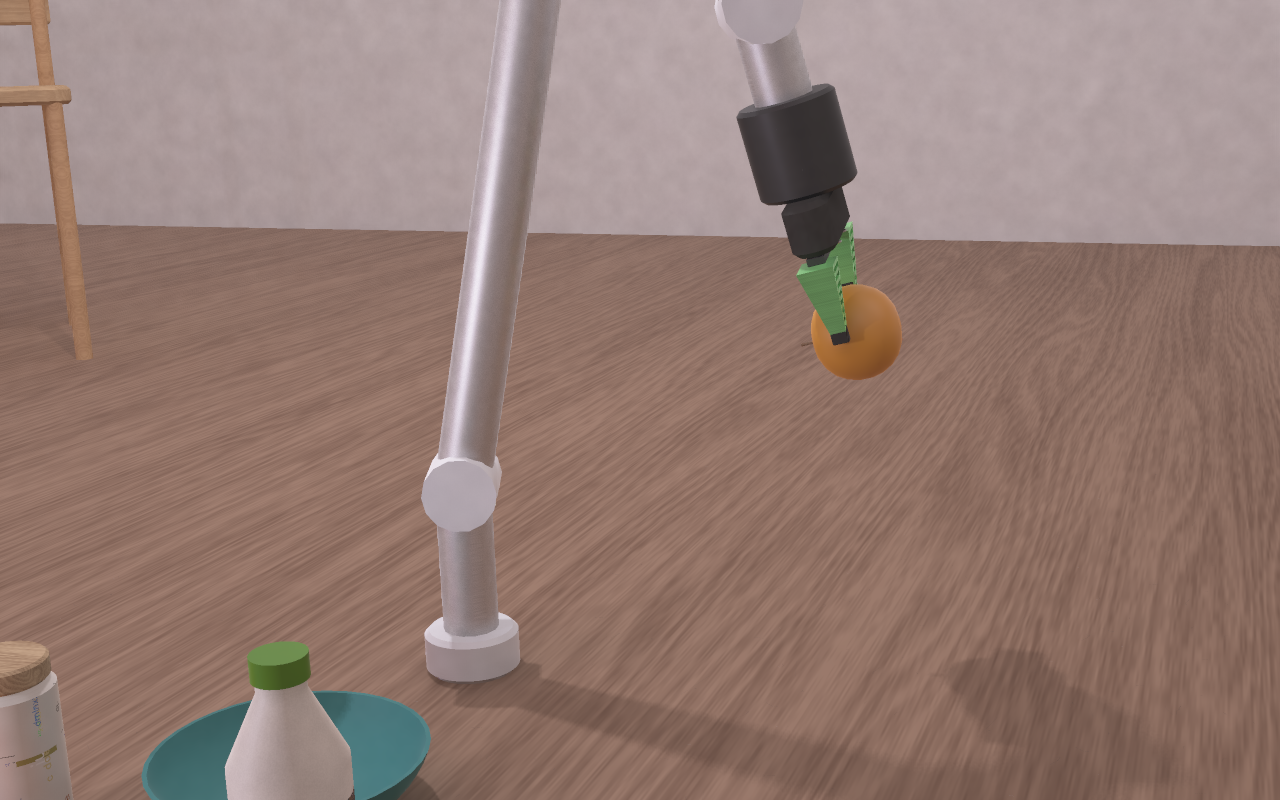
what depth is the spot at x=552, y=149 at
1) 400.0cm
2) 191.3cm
1) 400.0cm
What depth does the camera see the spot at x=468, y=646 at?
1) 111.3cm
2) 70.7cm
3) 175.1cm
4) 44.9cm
1) 111.3cm
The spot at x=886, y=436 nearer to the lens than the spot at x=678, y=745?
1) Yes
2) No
2) No
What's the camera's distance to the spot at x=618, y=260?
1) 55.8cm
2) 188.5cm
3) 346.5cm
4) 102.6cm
3) 346.5cm
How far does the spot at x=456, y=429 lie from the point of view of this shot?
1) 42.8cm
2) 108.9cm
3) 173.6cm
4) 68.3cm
2) 108.9cm
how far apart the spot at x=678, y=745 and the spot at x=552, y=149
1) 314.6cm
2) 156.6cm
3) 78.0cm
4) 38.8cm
1) 314.6cm
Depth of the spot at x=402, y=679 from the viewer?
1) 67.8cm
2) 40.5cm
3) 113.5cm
3) 113.5cm
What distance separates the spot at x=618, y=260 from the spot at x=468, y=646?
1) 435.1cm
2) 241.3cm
2) 241.3cm
